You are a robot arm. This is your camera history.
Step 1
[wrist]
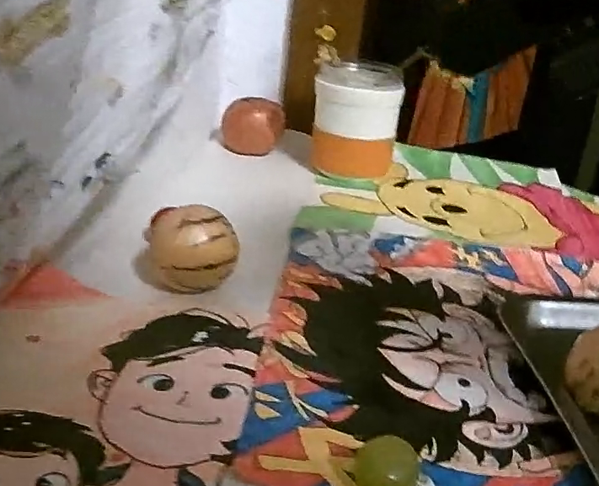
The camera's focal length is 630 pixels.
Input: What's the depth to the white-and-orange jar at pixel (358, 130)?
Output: 0.589 m.
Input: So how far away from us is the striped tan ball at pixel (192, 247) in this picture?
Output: 0.357 m.
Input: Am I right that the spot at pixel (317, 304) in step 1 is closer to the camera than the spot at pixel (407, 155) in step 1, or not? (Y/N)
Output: Y.
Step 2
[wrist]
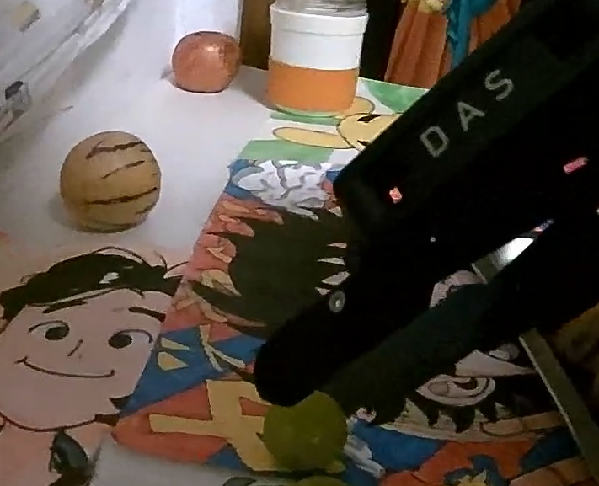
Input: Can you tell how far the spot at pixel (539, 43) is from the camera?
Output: 0.099 m.
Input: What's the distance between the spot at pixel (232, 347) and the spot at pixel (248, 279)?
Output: 0.054 m.
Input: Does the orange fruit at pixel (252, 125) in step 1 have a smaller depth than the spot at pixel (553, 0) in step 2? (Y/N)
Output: N.
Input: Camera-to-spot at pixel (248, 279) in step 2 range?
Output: 0.295 m.
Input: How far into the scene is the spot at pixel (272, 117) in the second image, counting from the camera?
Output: 0.546 m.
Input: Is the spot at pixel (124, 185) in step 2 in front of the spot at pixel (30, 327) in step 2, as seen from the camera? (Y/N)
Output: N.
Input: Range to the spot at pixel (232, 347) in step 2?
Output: 0.247 m.
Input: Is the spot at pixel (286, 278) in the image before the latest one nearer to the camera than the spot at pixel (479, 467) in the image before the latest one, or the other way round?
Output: The spot at pixel (479, 467) in the image before the latest one.
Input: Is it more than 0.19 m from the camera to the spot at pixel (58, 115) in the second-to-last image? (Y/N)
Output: Y.
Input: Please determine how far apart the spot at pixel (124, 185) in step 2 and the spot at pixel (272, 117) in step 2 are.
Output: 0.258 m.
